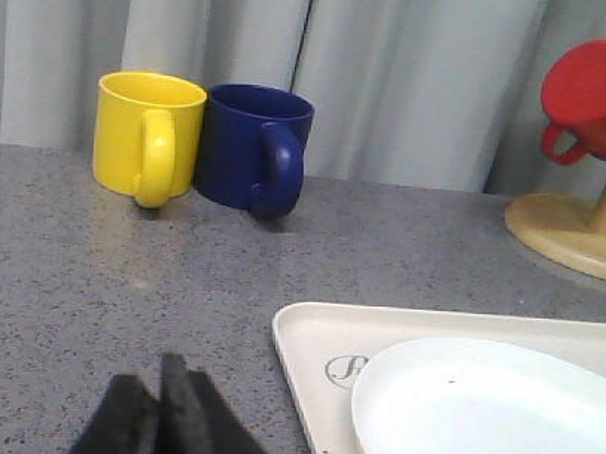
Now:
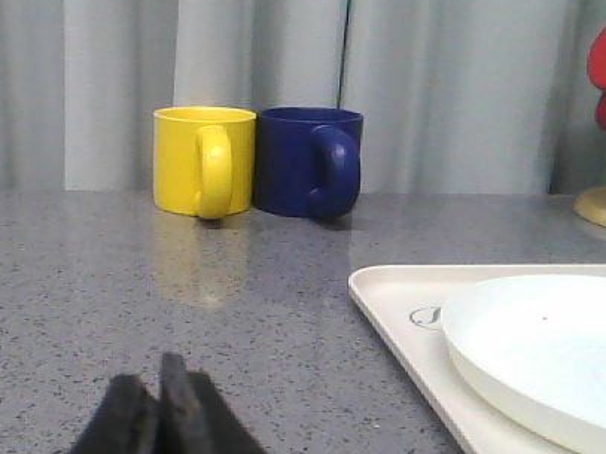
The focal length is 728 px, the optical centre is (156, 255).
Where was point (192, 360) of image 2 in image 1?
hidden
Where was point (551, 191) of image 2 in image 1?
[487, 189]
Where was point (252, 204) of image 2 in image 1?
[192, 186]
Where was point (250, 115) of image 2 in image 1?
[200, 95]
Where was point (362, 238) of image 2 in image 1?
[295, 246]
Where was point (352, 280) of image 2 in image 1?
[275, 320]
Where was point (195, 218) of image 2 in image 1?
[132, 200]
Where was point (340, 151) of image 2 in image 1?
[284, 154]
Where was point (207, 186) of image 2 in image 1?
[147, 175]
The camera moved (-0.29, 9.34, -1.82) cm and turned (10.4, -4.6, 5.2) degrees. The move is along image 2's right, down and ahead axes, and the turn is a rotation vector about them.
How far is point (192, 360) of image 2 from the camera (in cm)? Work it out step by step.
Same point in image 1: hidden, so can't triangulate
Depth by eye ≈ 36.2 cm
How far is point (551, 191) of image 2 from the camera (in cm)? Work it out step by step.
Same point in image 1: (487, 189)
Lens distortion: small
Corrected for the turn = (487, 189) rotated by (-10.4, 4.6, -5.2) degrees = (557, 288)
Disparity in y = 288 - 191 = 97 px
Pixels from centre = 288 - 255 = 33 px
Depth = (focal length · move down - pixels from centre · move ahead) / disparity = (728 · 9.34 - 33 · (-1.82)) / 97 = (6799.52 - (-60.06)) / 97 = 6859.58 / 97 = 70.7 cm
